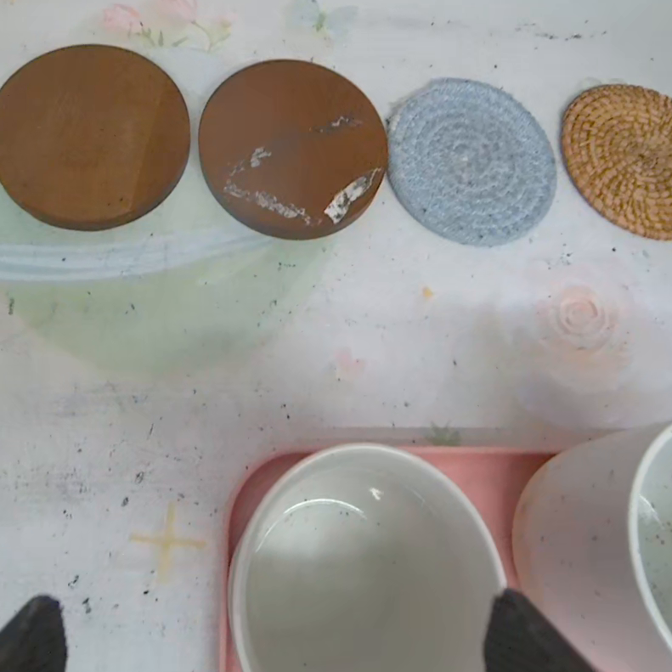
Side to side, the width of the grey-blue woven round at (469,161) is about 4.1 inches.
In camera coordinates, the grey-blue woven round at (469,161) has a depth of 13.4 inches.
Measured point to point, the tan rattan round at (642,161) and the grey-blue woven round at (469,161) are 4.5 inches apart.
